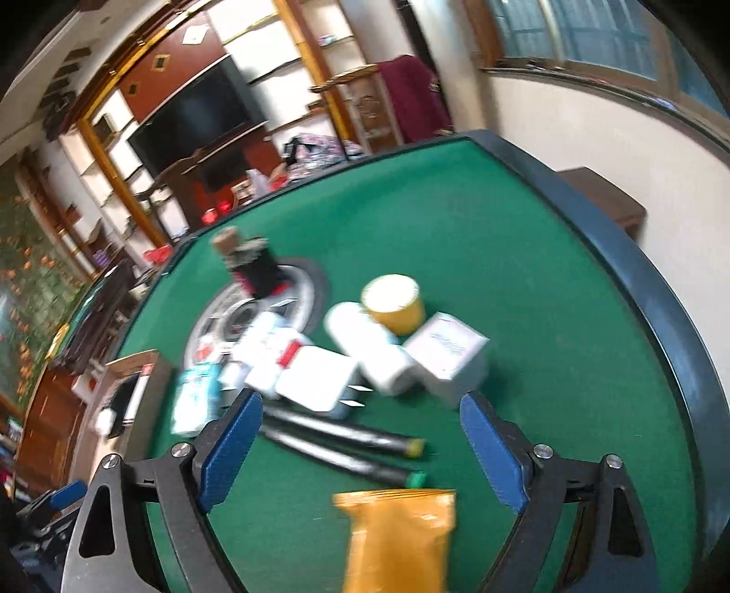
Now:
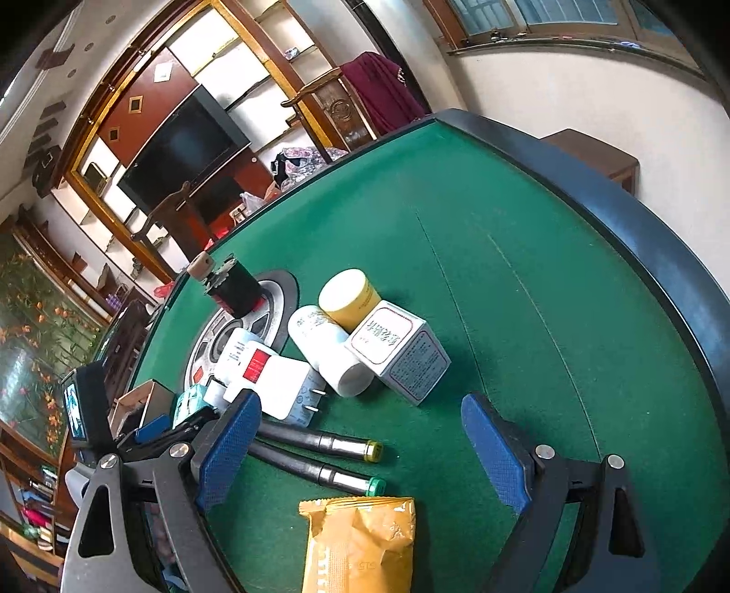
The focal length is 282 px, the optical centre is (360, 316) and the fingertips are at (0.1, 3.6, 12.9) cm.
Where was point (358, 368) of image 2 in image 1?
[411, 370]
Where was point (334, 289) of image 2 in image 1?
[381, 292]
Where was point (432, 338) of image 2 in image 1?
[485, 352]
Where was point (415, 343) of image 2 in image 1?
[475, 355]
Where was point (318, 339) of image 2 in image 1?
[366, 337]
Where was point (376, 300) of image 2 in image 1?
[421, 307]
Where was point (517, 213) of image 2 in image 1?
[543, 246]
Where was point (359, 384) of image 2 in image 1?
[406, 384]
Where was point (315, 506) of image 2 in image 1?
[354, 498]
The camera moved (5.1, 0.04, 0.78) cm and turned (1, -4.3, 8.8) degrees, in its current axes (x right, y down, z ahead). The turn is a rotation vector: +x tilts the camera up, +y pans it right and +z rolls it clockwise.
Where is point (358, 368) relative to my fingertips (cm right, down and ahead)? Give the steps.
Match in image 1: (411, 370)
Lens distortion: small
With the camera's turn undone = (411, 370) rotated by (-1, 4.3, -8.8) degrees = (442, 366)
Disparity in x = 442 − 358 = 84 px
Pixels from centre = 442 − 360 = 82 px
Depth = (focal length × move right − pixels from centre × move ahead) ÷ disparity = (282 × 5.1 − 82 × 0.78) ÷ 84 = (1438.2 − 63.96) ÷ 84 = 1374.24 ÷ 84 = 16.4 cm
Right of the camera = (x − centre x) × depth ÷ focal length = (358 − 360) × 16.4 ÷ 282 = -0.1 cm
Down from the camera = (y − centre y) × depth ÷ focal length = (368 − 316) × 16.4 ÷ 282 = 3.0 cm
From the fingertips = (right, down, depth) − fingertips = (-0.1, 3.0, 16.4) − (0.1, 3.6, 12.9) = (-0.2, -0.6, 3.5) cm
Between the fingers? no
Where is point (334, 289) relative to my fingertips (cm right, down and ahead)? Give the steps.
Match in image 1: (381, 292)
Lens distortion: small
With the camera's turn undone = (381, 292) rotated by (-1, 4.3, -8.8) degrees = (399, 292)
Disparity in x = 399 − 334 = 65 px
Pixels from centre = 399 − 360 = 39 px
Depth = (focal length × move right − pixels from centre × move ahead) ÷ disparity = (282 × 5.1 − 39 × 0.78) ÷ 65 = (1438.2 − 30.42) ÷ 65 = 1407.78 ÷ 65 = 21.7 cm
Right of the camera = (x − centre x) × depth ÷ focal length = (334 − 360) × 21.7 ÷ 282 = -2.0 cm
Down from the camera = (y − centre y) × depth ÷ focal length = (289 − 316) × 21.7 ÷ 282 = -2.1 cm
From the fingertips = (right, down, depth) − fingertips = (-2.0, -2.1, 21.7) − (0.1, 3.6, 12.9) = (-2.1, -5.7, 8.8) cm
Between the fingers? no
